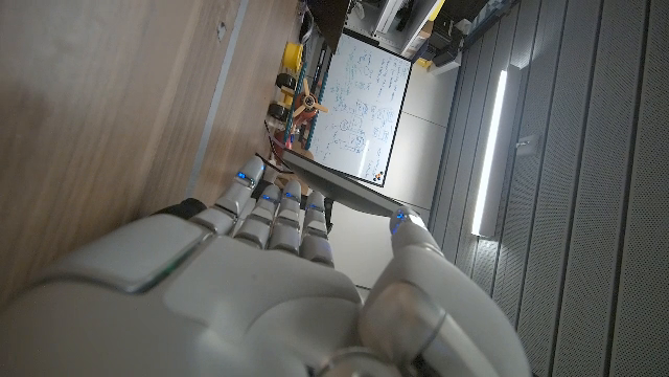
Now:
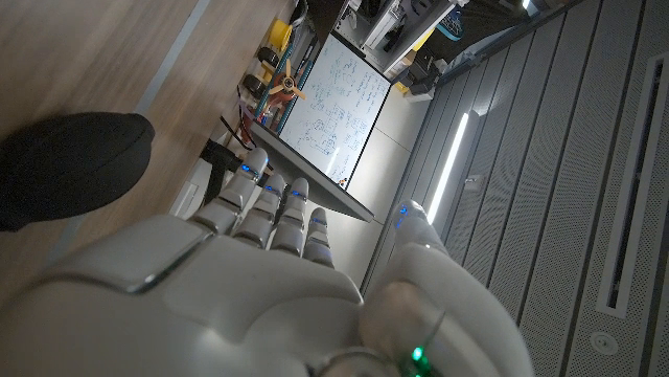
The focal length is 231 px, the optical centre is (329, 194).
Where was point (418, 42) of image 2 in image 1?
[434, 10]
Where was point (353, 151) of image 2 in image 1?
[384, 142]
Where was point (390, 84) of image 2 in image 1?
[410, 63]
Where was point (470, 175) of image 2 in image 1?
[522, 138]
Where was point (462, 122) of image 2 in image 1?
[500, 80]
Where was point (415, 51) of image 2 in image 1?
[432, 21]
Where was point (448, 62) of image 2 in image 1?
[472, 20]
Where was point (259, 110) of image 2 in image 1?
[287, 132]
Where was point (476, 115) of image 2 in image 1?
[516, 69]
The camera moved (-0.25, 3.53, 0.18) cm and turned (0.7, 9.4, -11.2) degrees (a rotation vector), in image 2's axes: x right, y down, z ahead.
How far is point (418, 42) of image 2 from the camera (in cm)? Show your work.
Match in image 1: (434, 10)
Lens distortion: small, but non-square pixels can throw off triangulation
Depth by eye ≈ 190.9 cm
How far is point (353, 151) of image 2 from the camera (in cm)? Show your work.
Match in image 1: (384, 142)
Lens distortion: small
Corrected for the turn = (384, 142) rotated by (-0.7, -9.4, 11.2) degrees = (354, 154)
Disparity in y = 154 − 151 = 3 px, too small to triangulate
Depth by eye ≈ 224.2 cm
